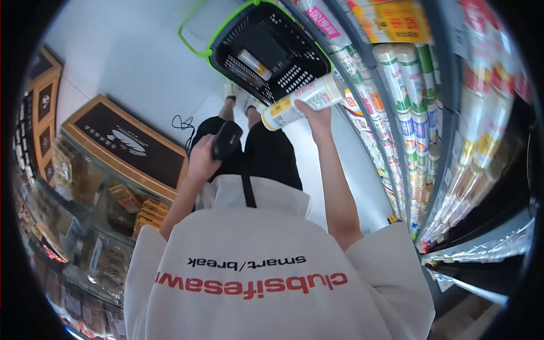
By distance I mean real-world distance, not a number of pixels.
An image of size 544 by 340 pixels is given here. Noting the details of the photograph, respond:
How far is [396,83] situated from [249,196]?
1.825 ft

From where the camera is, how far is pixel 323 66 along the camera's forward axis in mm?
730

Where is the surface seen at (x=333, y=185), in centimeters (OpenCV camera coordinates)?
(13.8, 4.7, 40.3)

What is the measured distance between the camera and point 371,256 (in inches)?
9.43

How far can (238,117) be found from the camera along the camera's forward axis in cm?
104.8

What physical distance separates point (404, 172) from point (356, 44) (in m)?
0.86

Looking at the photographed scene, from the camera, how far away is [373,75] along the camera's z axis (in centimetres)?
45.9

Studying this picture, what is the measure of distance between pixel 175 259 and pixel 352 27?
0.63 m

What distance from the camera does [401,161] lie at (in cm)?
81.5

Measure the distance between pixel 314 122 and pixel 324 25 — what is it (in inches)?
15.66

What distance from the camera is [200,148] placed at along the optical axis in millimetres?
402

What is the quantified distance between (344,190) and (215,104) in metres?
0.96

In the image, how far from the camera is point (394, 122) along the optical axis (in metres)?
0.59

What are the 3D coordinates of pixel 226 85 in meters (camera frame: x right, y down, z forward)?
(-0.320, -0.509, 0.985)

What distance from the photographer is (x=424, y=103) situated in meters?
0.38

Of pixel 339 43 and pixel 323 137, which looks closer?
pixel 323 137

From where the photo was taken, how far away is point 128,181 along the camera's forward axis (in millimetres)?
687

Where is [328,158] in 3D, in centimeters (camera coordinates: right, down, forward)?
(12.6, -1.9, 40.9)

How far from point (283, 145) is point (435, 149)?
2.305 feet
